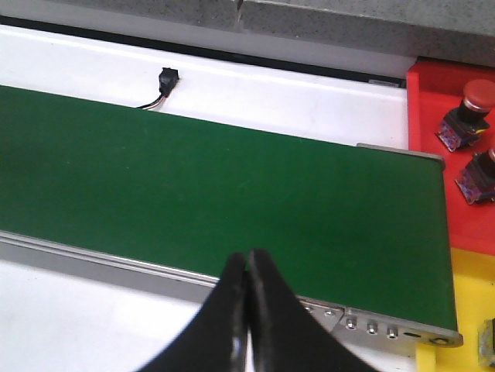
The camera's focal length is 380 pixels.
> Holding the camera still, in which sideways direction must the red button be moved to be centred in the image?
left
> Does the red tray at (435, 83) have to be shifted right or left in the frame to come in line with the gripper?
left
